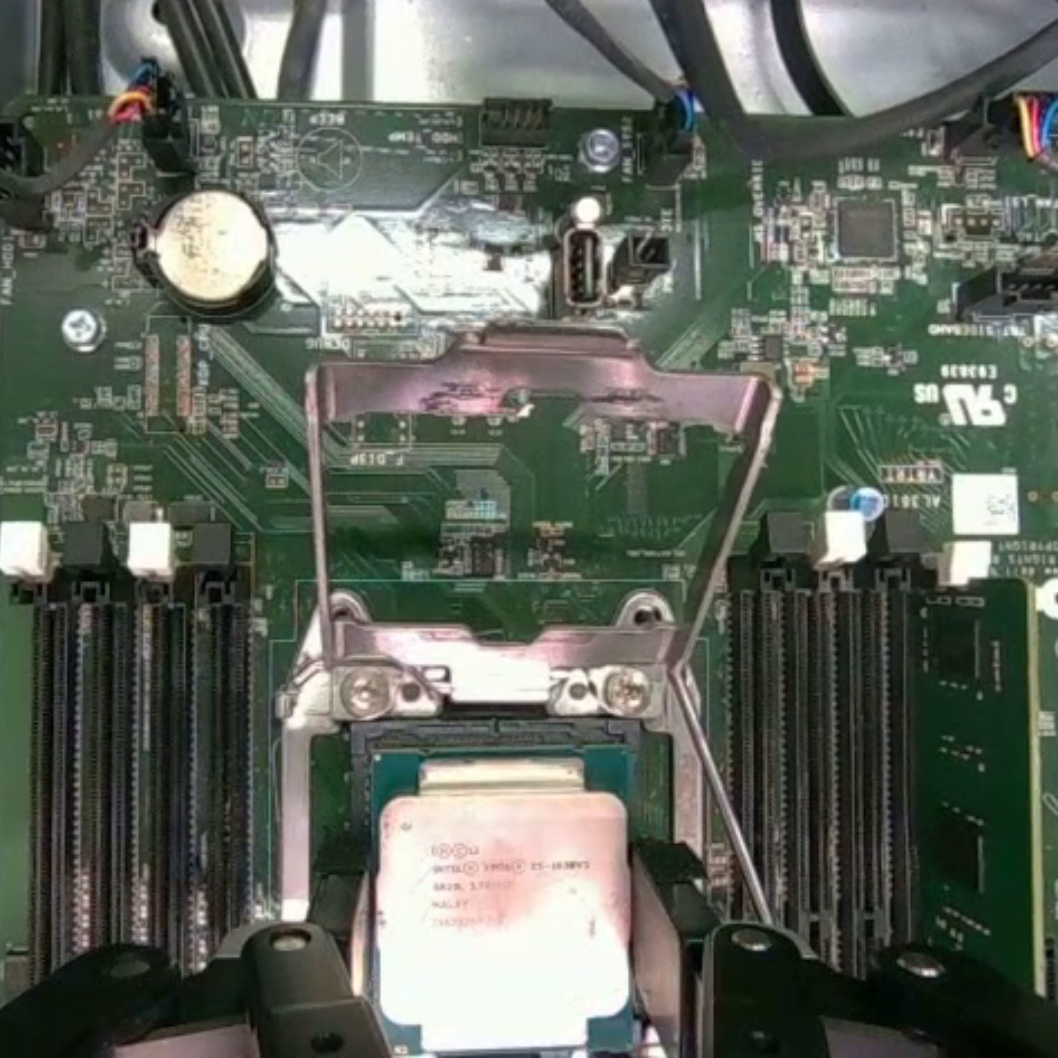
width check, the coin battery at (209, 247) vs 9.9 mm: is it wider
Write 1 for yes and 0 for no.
1
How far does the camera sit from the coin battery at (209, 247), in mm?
About 157 mm from the camera.
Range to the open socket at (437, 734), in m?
Looks like 0.156 m.
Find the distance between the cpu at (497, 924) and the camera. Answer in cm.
It's 15.0 cm away.
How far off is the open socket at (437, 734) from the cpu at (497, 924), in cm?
That's roughly 3.3 cm.
